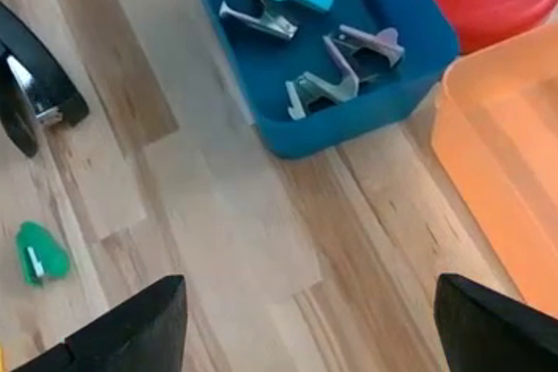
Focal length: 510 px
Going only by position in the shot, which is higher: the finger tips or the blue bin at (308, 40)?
the blue bin at (308, 40)
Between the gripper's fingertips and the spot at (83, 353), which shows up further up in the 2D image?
the gripper's fingertips
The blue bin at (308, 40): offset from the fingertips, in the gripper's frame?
16 mm right, then 39 mm up, then 298 mm forward
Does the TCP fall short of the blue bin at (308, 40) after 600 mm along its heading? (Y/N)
N
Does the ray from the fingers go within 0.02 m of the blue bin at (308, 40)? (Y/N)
N
